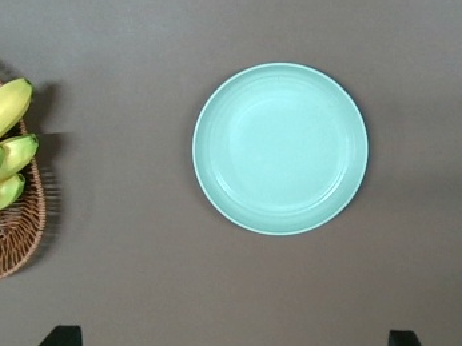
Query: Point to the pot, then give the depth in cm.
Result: Not visible.
